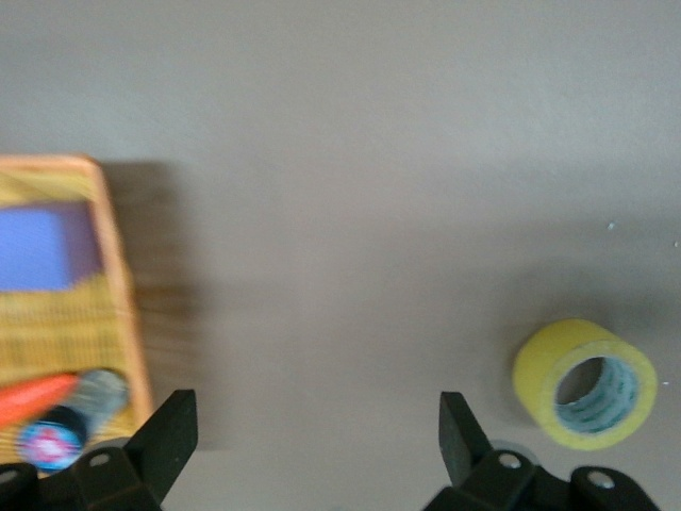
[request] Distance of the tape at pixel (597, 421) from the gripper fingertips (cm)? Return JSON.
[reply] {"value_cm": 33.0}
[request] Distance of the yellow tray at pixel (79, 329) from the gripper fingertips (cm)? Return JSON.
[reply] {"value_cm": 31.4}
